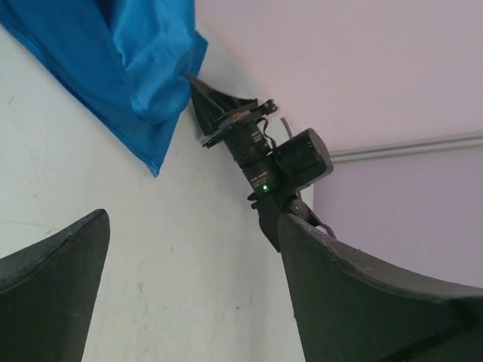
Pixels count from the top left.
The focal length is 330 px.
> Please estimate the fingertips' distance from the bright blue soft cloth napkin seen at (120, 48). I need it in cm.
29.3 cm.
